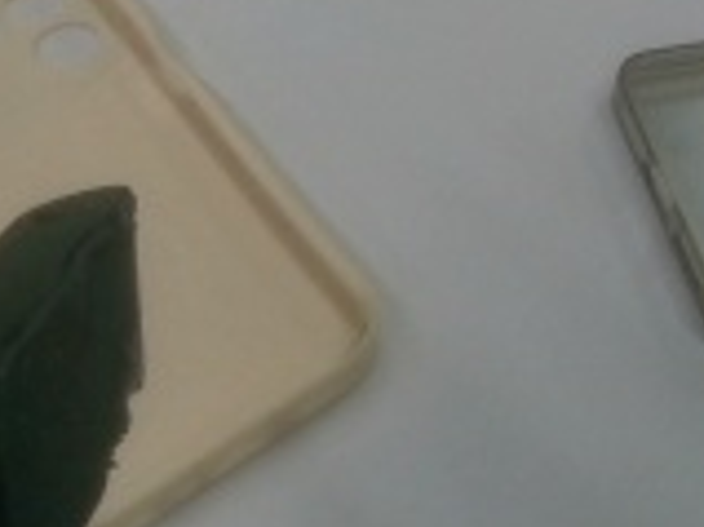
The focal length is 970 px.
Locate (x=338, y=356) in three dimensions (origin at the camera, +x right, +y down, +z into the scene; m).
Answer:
(-0.003, 0.019, 0.201)

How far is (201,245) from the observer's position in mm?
219

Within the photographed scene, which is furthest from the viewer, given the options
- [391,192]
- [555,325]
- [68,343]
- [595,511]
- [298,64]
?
[298,64]

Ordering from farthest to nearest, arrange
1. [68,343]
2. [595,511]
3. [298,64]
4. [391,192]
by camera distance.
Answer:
1. [298,64]
2. [391,192]
3. [595,511]
4. [68,343]

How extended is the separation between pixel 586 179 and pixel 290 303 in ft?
0.25

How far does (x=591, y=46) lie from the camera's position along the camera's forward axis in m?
0.24

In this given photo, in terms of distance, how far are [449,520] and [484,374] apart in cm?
3.1

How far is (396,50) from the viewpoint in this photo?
0.814 ft

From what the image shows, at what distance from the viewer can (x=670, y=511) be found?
182mm

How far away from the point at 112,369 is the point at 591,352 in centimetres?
13.1

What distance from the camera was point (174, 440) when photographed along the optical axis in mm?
195

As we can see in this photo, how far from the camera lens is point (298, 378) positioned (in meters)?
0.20

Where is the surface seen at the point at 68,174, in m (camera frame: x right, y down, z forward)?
(-0.068, -0.022, 0.233)

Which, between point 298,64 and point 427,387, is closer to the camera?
point 427,387

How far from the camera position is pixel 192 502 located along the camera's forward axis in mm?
190

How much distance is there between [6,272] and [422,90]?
0.17 m

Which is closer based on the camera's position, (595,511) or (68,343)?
(68,343)

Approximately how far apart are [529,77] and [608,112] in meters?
0.02

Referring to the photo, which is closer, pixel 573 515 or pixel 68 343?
pixel 68 343

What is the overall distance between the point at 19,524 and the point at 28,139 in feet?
0.60

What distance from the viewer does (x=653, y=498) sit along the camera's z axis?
0.604 feet

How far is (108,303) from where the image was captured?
0.09 metres

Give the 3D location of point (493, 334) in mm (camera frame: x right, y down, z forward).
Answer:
(30, 15, 205)
